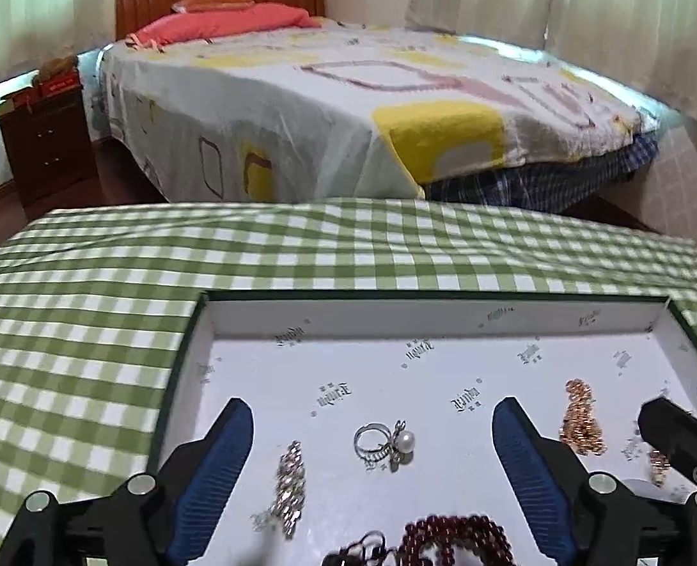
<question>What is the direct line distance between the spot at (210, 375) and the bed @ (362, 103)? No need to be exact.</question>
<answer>about 34 centimeters</answer>
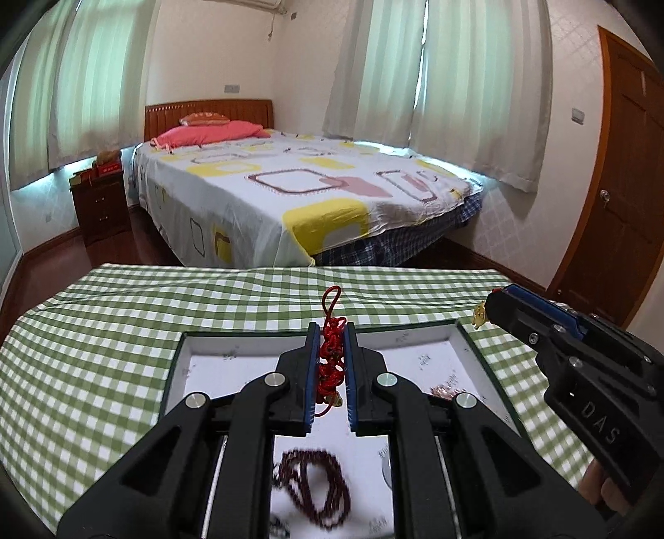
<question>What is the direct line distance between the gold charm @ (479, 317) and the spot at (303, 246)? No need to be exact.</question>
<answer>about 35 centimeters</answer>
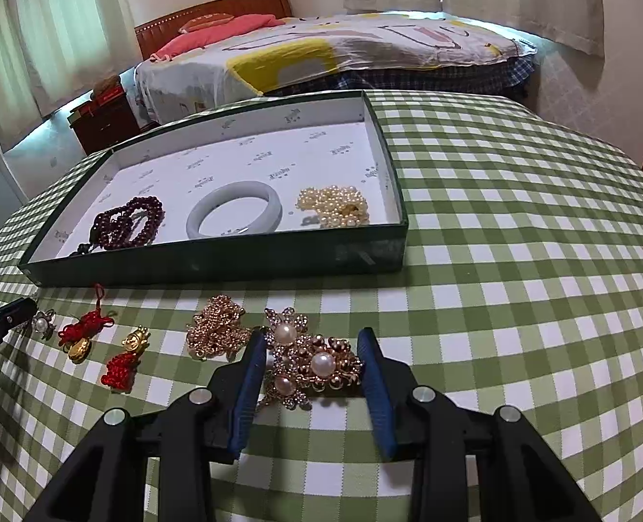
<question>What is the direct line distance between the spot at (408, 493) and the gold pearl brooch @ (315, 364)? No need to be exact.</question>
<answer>about 7 centimeters</answer>
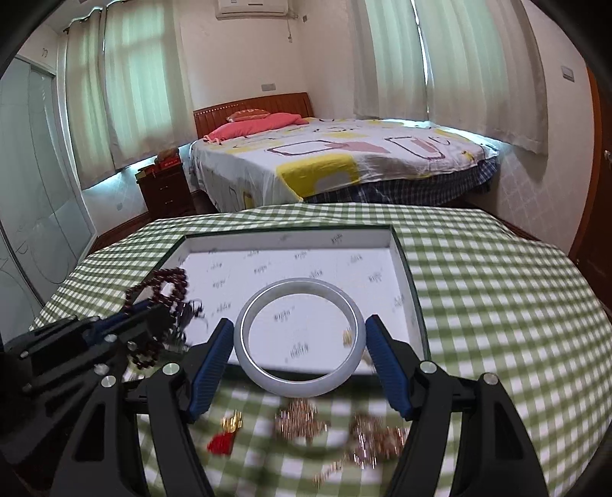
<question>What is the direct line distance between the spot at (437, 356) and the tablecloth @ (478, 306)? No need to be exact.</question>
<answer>about 9 centimeters</answer>
